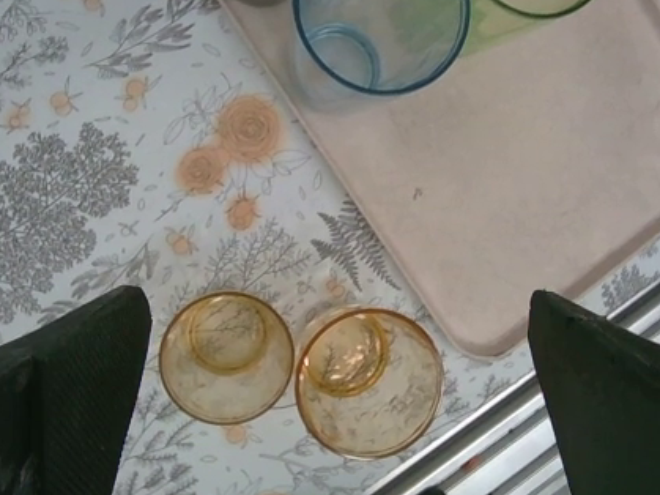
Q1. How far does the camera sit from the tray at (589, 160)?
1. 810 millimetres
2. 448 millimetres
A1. 2.

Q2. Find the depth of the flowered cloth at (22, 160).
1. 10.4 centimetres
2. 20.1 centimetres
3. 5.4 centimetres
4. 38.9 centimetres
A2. 4.

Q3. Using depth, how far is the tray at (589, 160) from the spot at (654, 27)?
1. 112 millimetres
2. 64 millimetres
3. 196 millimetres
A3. 1.

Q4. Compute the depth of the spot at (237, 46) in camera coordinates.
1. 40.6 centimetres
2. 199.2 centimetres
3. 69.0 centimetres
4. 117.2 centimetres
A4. 1.

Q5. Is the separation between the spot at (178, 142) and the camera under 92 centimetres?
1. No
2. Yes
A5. 2.

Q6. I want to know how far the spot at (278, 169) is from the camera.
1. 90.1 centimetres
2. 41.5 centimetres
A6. 2.

